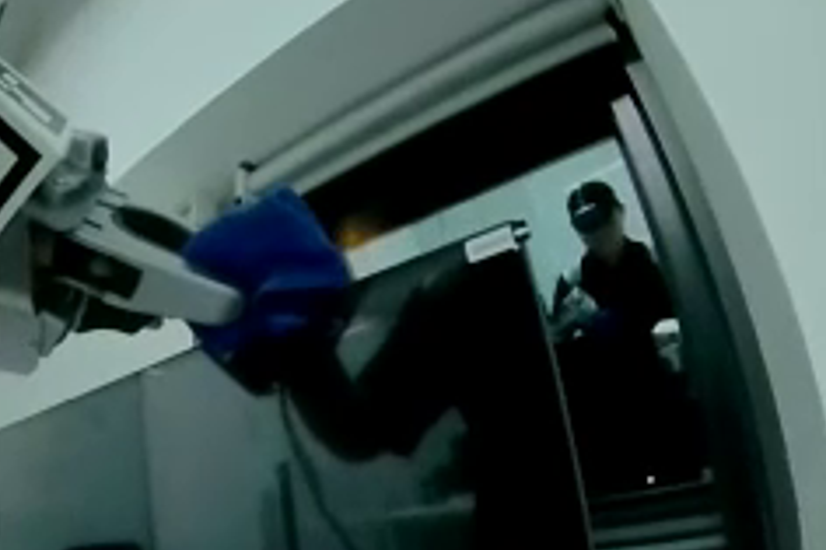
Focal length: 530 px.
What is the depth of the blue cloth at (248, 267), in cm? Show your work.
Physical span ~ 8.3 cm
Edge pixels: (216, 222), (307, 347)
Apparent span = sqrt((307 - 216)**2 + (347 - 222)**2) = 155 px
Depth = focal length * physical span / apparent span = 530 * 8.3 / 155 = 28.4 cm
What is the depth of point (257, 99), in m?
0.843
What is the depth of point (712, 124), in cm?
39.5
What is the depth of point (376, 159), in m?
0.884
